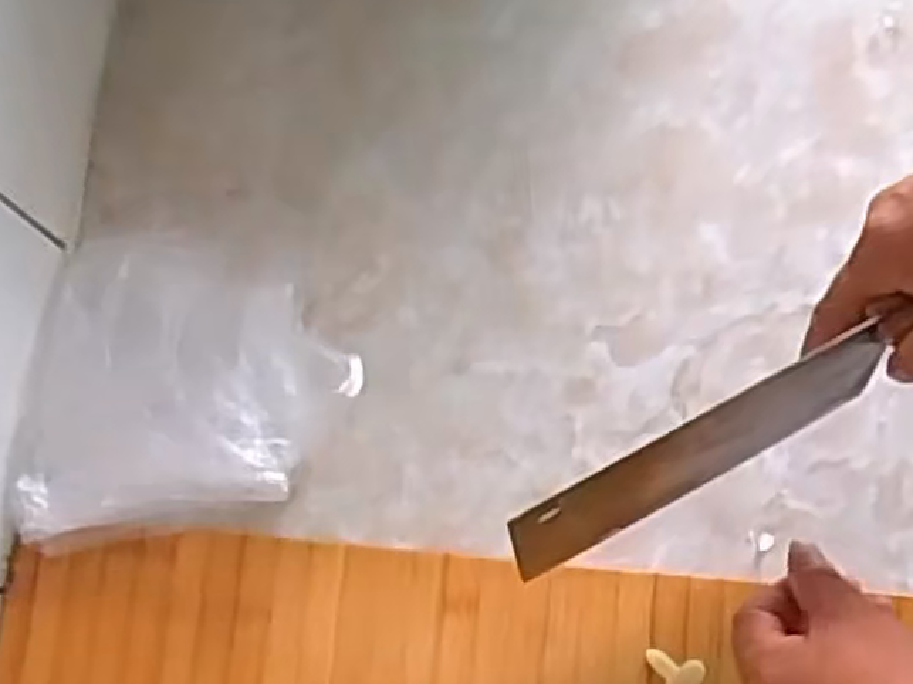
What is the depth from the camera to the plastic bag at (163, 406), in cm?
59.9
